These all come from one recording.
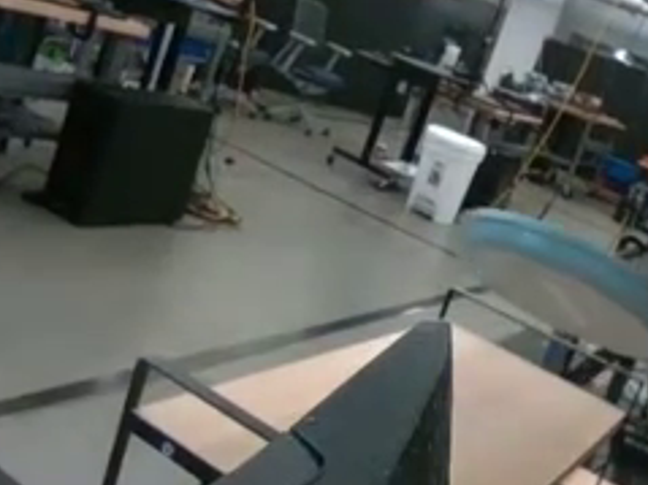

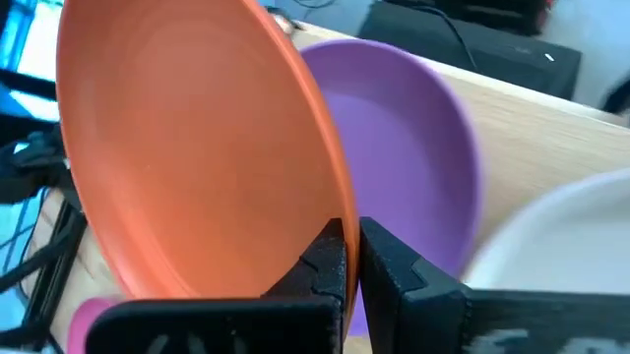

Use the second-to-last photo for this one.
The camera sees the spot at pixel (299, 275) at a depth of 4.34 m.
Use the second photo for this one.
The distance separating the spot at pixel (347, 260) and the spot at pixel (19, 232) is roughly 1.03 m.
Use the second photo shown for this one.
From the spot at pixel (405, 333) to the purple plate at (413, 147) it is 0.17 m.
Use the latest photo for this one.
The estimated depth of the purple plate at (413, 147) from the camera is 0.22 m.
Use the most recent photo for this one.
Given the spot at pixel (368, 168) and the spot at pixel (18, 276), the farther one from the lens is the spot at pixel (18, 276).
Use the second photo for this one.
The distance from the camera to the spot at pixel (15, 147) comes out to 0.56 m.
